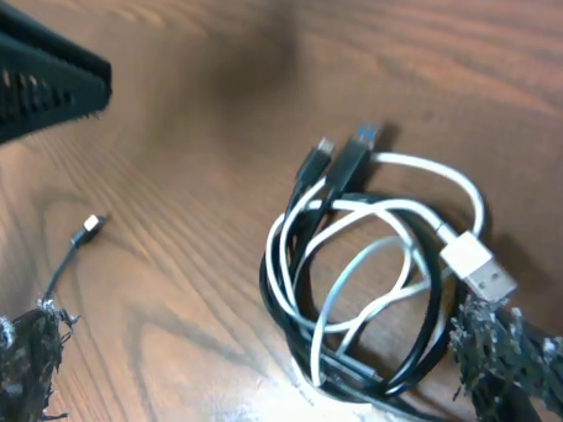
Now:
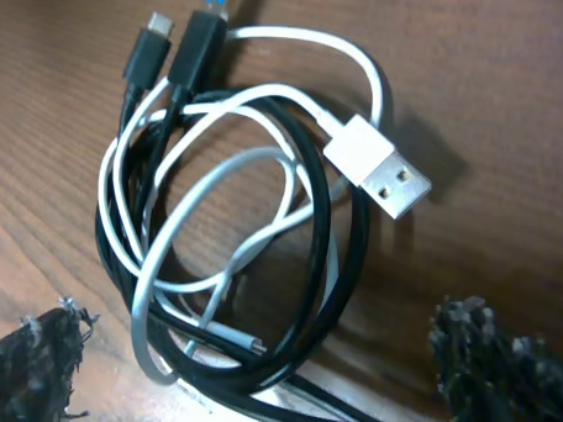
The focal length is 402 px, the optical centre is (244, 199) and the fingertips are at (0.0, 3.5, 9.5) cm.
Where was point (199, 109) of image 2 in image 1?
[346, 205]
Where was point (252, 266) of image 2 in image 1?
[372, 319]
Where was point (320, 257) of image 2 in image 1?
[430, 320]
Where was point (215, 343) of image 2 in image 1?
[346, 369]
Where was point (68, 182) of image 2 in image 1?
[233, 238]
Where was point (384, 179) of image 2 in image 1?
[483, 276]
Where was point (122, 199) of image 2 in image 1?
[284, 260]
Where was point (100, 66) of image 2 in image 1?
[266, 159]
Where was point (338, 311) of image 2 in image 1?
[437, 360]
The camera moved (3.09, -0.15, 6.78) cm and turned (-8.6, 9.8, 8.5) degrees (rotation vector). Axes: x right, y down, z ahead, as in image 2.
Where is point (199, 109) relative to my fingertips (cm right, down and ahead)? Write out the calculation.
Match in image 1: (346, 205)
Lens distortion: small
Without the rotation = (346, 205) rotated by (8.6, -9.8, -8.5) degrees = (271, 135)
Disparity in x = 271 − 199 = 72 px
Pixels from centre = 271 − 244 = 27 px
Depth = (focal length × move right − pixels from centre × move ahead) / disparity = (402 × 3.09 − 27 × 6.78) / 72 = (1242.18 − 183.06) / 72 = 1059.12 / 72 = 14.7 cm
Right of the camera = (x − centre x) × depth / focal length = (199 − 244) × 14.7 / 402 = -1.6 cm
Down from the camera = (y − centre y) × depth / focal length = (109 − 199) × 14.7 / 402 = -3.3 cm
Offset = (right, down, depth) − fingertips = (-1.6, -3.3, 14.7) − (0.0, 3.5, 9.5) = (-1.6, -6.8, 5.2) cm
Would the fingertips close on that exact spot? no
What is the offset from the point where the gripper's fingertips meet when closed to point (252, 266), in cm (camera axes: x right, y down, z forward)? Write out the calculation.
Match in image 1: (372, 319)
Lens distortion: small
Without the rotation = (372, 319) rotated by (8.6, -9.8, -8.5) degrees = (308, 239)
Disparity in x = 308 − 252 = 56 px
Pixels from centre = 308 − 244 = 64 px
Depth = (focal length × move right − pixels from centre × move ahead) / disparity = (402 × 3.09 − 64 × 6.78) / 56 = (1242.18 − 433.92) / 56 = 808.26 / 56 = 14.4 cm
Right of the camera = (x − centre x) × depth / focal length = (252 − 244) × 14.4 / 402 = 0.3 cm
Down from the camera = (y − centre y) × depth / focal length = (266 − 199) × 14.4 / 402 = 2.4 cm
Offset = (right, down, depth) − fingertips = (0.3, 2.4, 14.4) − (0.0, 3.5, 9.5) = (0.3, -1.1, 4.9) cm
Would the fingertips close on that exact spot? no
